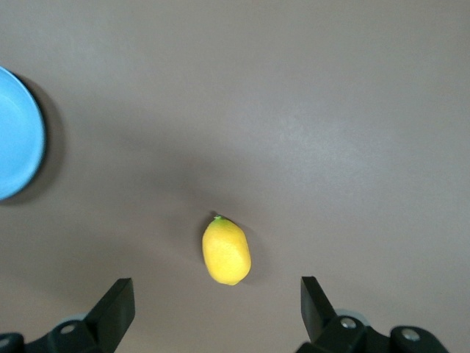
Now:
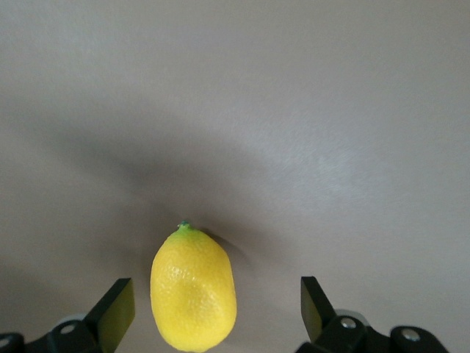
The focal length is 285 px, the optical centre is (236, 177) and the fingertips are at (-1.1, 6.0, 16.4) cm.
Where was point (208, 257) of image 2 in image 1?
[233, 233]
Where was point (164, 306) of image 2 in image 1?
[212, 259]
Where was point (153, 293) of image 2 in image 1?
[205, 252]
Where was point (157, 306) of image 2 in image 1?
[208, 259]
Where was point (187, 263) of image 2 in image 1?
[222, 237]
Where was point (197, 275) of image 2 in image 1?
[228, 243]
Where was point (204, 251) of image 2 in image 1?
[230, 230]
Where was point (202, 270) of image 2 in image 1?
[230, 240]
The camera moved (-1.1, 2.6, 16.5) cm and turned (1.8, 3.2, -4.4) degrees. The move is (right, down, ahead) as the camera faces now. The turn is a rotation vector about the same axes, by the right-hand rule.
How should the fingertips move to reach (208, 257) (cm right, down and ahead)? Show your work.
In image 1: (233, 233)
Lens distortion: small
Corrected for the turn = (233, 233) rotated by (-1.8, -3.2, 4.4) degrees = (212, 241)
Parallax in y = 241 - 257 = -16 px
Pixels from centre = 241 - 177 = 64 px
Depth = (focal length * move down - pixels from centre * move ahead) / parallax = (285 * 2.6 - 64 * 16.5) / (-16) = (741 - 1056) / (-16) = -315 / (-16) = 19.7 cm
Right of the camera = (x - centre x) * depth / focal length = (208 - 236) * 19.7 / 285 = -1.9 cm
Down from the camera = (y - centre y) * depth / focal length = (257 - 177) * 19.7 / 285 = 5.5 cm
From the fingertips = (right, down, depth) - fingertips = (-1.9, 5.5, 19.7) - (-1.1, 6.0, 16.4) = (-0.8, -0.5, 3.3) cm
If I closed now, would that point be between the fingertips? no
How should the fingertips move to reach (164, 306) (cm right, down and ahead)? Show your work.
In image 1: (212, 259)
Lens distortion: small
Corrected for the turn = (212, 259) rotated by (-1.8, -3.2, 4.4) degrees = (189, 267)
Parallax in y = 267 - 306 = -39 px
Pixels from centre = 267 - 177 = 90 px
Depth = (focal length * move down - pixels from centre * move ahead) / parallax = (285 * 2.6 - 90 * 16.5) / (-39) = (741 - 1485) / (-39) = -744 / (-39) = 19.1 cm
Right of the camera = (x - centre x) * depth / focal length = (164 - 236) * 19.1 / 285 = -4.8 cm
Down from the camera = (y - centre y) * depth / focal length = (306 - 177) * 19.1 / 285 = 8.6 cm
From the fingertips = (right, down, depth) - fingertips = (-4.8, 8.6, 19.1) - (-1.1, 6.0, 16.4) = (-3.7, 2.6, 2.7) cm
If I closed now, would that point be between the fingertips? no
